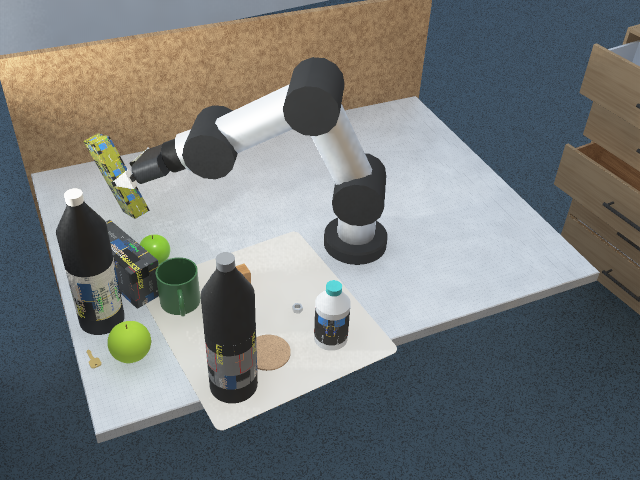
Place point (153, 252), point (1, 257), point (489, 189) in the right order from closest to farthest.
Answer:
1. point (153, 252)
2. point (489, 189)
3. point (1, 257)

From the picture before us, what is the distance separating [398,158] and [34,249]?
4.578 feet

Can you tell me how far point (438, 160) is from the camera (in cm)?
192.8

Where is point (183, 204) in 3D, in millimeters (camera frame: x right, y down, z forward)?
(-325, -85, 1751)

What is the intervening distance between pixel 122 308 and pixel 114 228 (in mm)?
180

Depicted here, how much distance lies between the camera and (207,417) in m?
2.074

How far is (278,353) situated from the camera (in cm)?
140.5

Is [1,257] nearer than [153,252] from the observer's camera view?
No

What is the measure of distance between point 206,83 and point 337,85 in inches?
22.69

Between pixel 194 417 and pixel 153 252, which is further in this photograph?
pixel 194 417

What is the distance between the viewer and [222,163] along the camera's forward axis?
1.496m

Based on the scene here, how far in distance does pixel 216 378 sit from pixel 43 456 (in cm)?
94.0

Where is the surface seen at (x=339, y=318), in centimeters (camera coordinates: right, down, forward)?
(3.6, 14.6, 136.5)

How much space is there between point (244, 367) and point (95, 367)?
0.307 meters

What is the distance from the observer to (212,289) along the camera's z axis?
45.91 inches

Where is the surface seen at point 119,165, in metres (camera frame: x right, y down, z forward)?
(-0.425, -0.158, 1.558)

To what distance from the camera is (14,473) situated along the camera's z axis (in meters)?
1.921

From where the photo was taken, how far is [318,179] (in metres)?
1.846

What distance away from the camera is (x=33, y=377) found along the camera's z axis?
7.085ft

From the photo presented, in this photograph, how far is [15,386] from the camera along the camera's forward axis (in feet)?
6.997

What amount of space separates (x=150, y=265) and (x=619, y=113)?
138.7cm

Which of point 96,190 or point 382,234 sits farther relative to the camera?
point 96,190

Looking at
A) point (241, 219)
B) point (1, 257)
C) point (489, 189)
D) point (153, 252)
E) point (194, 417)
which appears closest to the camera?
point (153, 252)
